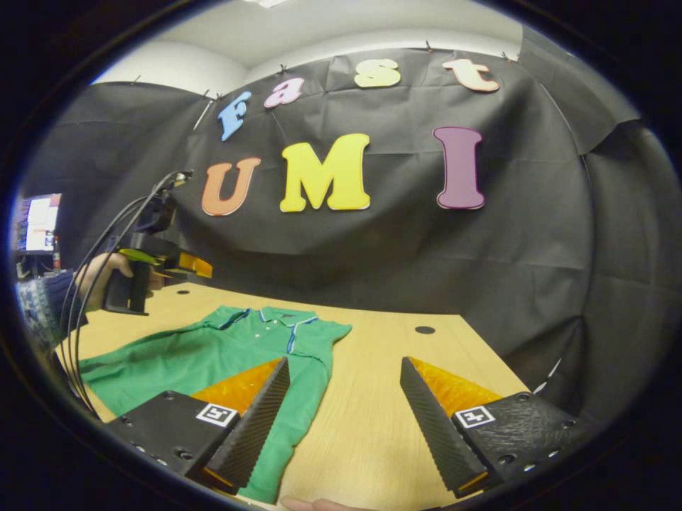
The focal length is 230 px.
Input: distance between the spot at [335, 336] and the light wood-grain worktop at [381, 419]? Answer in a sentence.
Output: A string stretched from the spot at [335, 336] to the light wood-grain worktop at [381, 419] would measure 11.2 inches.
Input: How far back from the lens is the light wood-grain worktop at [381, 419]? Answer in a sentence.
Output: The depth of the light wood-grain worktop at [381, 419] is 8.9 inches.
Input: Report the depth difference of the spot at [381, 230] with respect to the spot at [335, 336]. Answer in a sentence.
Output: The offset in depth of the spot at [381, 230] relative to the spot at [335, 336] is 8.0 inches.
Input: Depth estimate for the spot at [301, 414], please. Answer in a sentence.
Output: The spot at [301, 414] sits 9.0 inches from the camera.
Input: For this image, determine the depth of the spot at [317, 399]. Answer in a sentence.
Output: The distance between the camera and the spot at [317, 399] comes out to 10.4 inches.
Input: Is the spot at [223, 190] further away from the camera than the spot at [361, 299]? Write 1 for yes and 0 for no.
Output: 1
